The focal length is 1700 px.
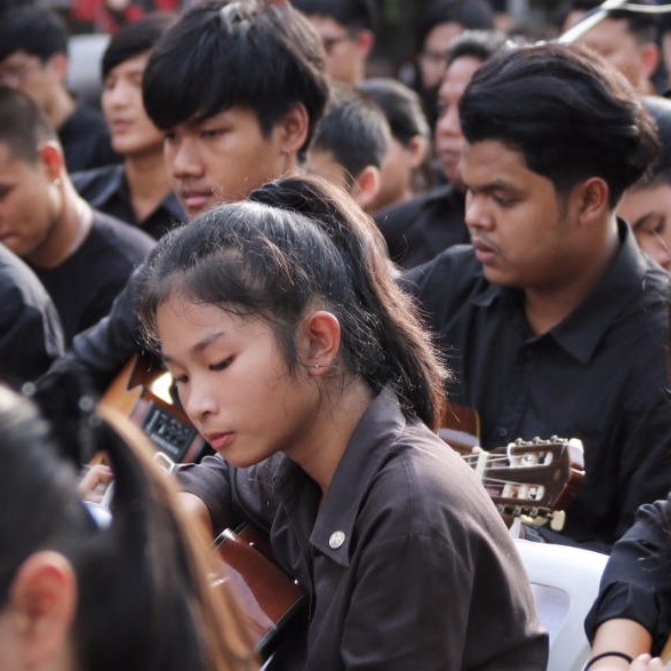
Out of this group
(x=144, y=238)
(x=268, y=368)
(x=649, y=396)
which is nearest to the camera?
(x=268, y=368)

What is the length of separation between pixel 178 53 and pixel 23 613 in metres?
3.23

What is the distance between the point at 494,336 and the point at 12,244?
2.03 meters

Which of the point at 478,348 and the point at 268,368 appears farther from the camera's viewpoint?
the point at 478,348

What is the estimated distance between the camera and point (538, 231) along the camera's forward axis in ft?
12.8

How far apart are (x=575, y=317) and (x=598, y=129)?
0.43 metres

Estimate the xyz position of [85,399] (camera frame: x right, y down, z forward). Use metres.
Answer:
(-0.24, 0.06, 1.62)

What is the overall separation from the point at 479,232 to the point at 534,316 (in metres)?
0.25

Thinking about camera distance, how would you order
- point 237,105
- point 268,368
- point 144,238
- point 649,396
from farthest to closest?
point 144,238 → point 237,105 → point 649,396 → point 268,368

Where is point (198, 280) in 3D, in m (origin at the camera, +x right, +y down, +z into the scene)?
(-0.22, -0.09, 2.79)

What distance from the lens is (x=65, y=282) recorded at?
539 cm

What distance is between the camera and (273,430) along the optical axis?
2742mm

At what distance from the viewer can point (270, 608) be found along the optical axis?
2799mm

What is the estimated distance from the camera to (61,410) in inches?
63.7

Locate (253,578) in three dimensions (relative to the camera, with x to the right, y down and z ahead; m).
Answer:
(-0.14, 0.41, 2.84)

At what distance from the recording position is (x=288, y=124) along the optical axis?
182 inches

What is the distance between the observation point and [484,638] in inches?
105

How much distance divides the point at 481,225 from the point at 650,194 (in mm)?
956

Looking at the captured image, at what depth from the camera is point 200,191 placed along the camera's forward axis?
4.51m

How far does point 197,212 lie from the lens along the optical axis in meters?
4.50

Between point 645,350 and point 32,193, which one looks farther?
point 32,193

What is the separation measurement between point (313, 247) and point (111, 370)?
1611 millimetres

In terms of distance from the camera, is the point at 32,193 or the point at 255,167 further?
the point at 32,193
